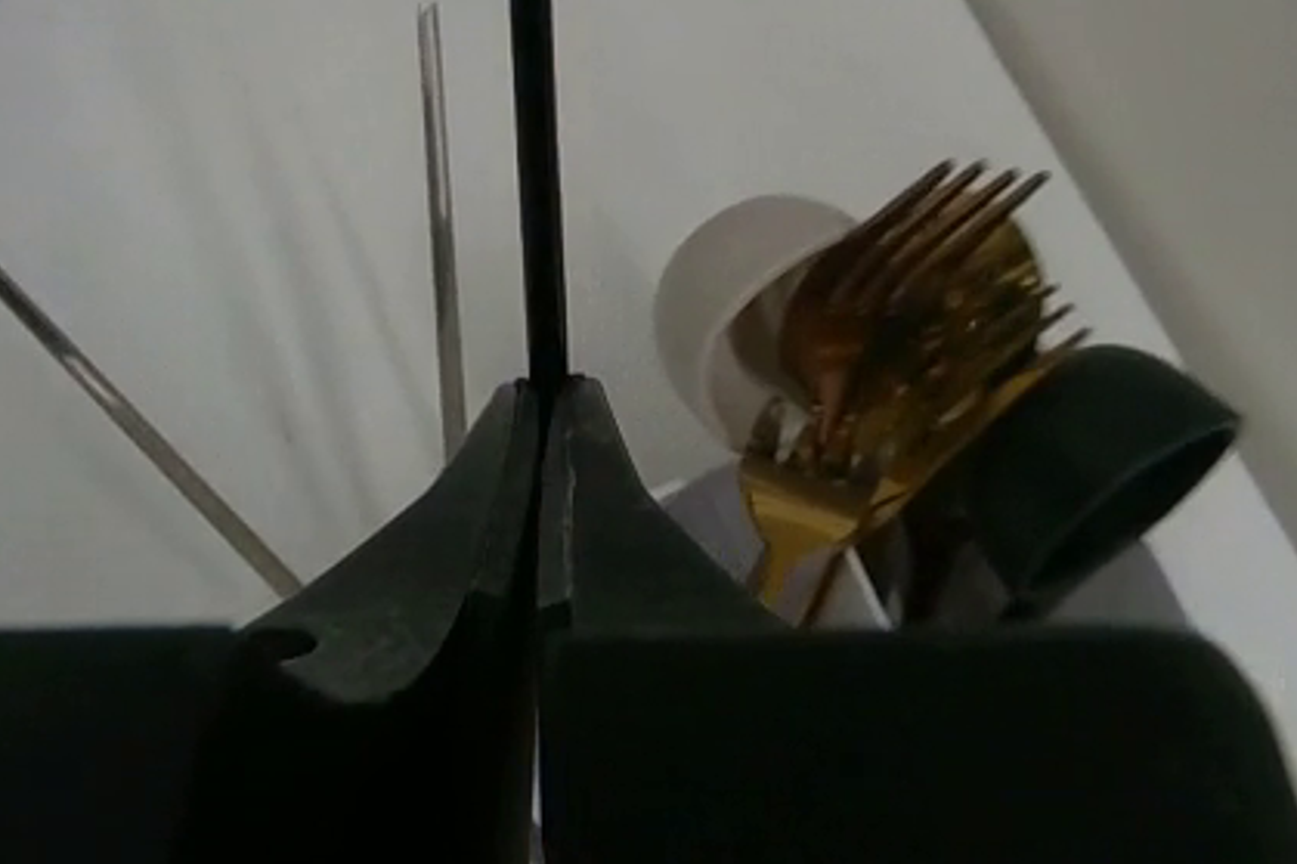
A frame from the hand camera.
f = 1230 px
Question: If the wrist camera rolled 180 degrees about its lens axis, on which side of the pale spoon at (722, 301) would the black spoon at (1084, 466) appear, left or right?
Answer: left

Question: For a loop over y counting down from height-1 in top-left-origin pixel coordinates, which is reached first, the pale spoon at (722, 301) or the black spoon at (1084, 466)?
Answer: the black spoon

Question: To wedge a folded napkin into the gap between the black spoon at (1084, 466) and the pale spoon at (722, 301), which side of the black spoon at (1084, 466) should it go against, from the camera's view: left or right?
Answer: left

